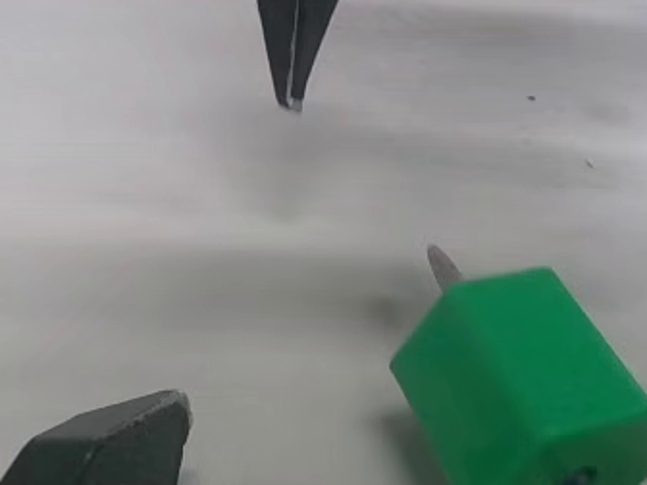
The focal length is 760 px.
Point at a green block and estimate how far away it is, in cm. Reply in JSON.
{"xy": [524, 399], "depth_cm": 9.7}
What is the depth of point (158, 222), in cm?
15.7
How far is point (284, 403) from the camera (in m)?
0.124
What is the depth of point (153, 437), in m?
0.088
